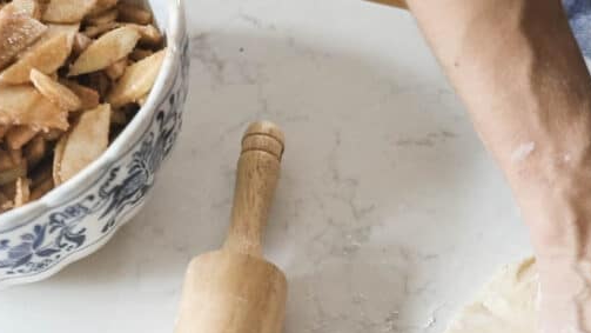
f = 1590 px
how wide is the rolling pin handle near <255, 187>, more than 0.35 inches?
yes
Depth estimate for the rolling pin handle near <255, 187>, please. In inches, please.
35 inches
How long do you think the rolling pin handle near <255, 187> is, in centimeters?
7 centimeters
